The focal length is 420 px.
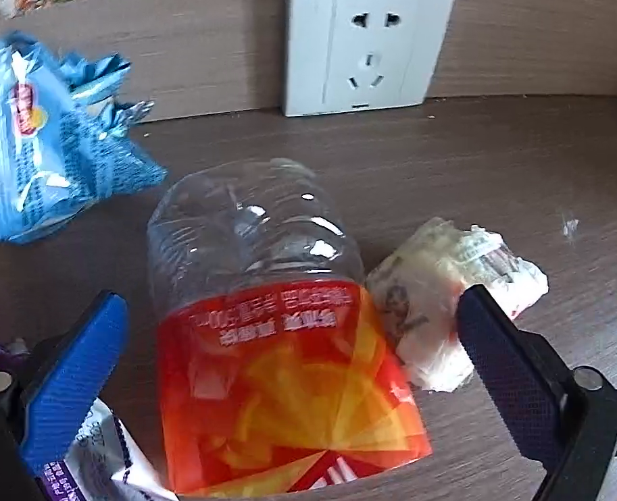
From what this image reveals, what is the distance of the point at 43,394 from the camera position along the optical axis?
0.067 meters

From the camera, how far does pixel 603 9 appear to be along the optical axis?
18.8cm

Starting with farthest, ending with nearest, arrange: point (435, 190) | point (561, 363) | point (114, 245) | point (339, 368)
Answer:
point (435, 190)
point (114, 245)
point (339, 368)
point (561, 363)

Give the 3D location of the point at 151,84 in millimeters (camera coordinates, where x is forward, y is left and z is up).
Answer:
(188, 80, 83)

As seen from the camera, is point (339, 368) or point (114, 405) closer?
point (339, 368)

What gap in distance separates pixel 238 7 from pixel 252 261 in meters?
0.122

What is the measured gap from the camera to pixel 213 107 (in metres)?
0.210

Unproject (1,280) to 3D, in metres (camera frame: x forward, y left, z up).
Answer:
(0.151, 0.138, -0.020)

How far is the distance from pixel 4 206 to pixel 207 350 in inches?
3.87

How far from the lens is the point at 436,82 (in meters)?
0.224

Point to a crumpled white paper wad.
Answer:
[455, 285]

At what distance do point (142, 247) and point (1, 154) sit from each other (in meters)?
0.072

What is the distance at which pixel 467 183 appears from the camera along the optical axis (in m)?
0.200

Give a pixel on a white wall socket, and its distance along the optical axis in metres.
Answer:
(367, 41), 0.181 metres

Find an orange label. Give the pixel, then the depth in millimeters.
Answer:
(279, 346), 104 millimeters

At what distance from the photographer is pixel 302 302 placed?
0.112 m

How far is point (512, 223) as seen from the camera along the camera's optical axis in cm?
18.8

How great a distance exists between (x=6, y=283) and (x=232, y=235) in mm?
118

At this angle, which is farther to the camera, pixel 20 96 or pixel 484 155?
pixel 484 155

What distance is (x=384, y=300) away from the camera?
140 mm
